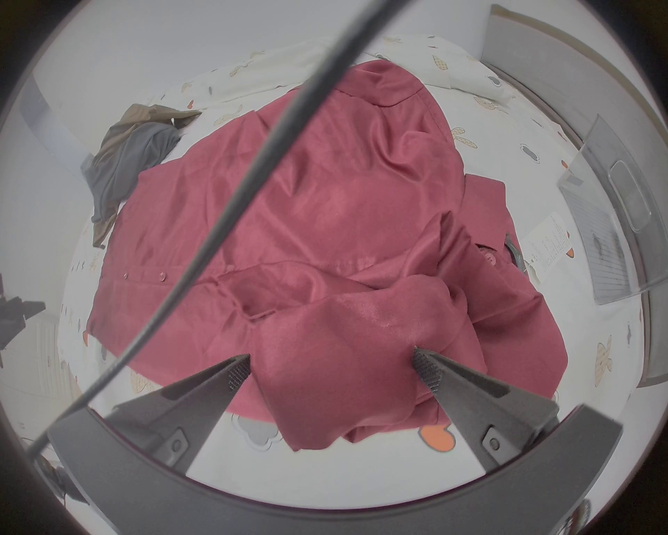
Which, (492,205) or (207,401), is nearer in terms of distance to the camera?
(207,401)

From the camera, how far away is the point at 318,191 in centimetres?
17.4

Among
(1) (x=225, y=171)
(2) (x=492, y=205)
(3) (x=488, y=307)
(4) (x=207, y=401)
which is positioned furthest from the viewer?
(1) (x=225, y=171)

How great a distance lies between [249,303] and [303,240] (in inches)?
2.72

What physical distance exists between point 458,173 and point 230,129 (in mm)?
260

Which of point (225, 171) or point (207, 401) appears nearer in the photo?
point (207, 401)

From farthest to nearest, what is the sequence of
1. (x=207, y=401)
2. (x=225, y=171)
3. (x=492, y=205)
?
(x=225, y=171), (x=492, y=205), (x=207, y=401)

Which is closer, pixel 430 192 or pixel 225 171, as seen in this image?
pixel 430 192

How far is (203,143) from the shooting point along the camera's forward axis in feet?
0.580

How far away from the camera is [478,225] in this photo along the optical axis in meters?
0.126

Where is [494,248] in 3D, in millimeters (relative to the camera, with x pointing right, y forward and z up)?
(136, 120, 16)

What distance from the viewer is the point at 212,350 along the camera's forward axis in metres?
0.130

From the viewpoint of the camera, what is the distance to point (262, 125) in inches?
6.26

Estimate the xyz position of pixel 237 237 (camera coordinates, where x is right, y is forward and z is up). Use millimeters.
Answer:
(-95, 166, 30)

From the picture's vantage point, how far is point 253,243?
0.160 m

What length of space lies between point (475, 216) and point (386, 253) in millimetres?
89

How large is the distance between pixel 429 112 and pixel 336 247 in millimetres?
209

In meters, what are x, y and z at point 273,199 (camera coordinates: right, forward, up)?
(-0.061, 0.172, 0.069)

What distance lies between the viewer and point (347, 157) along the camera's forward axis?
0.178 meters

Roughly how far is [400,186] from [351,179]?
0.051m

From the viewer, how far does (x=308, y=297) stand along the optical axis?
0.132m

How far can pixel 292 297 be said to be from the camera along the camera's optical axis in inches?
5.30
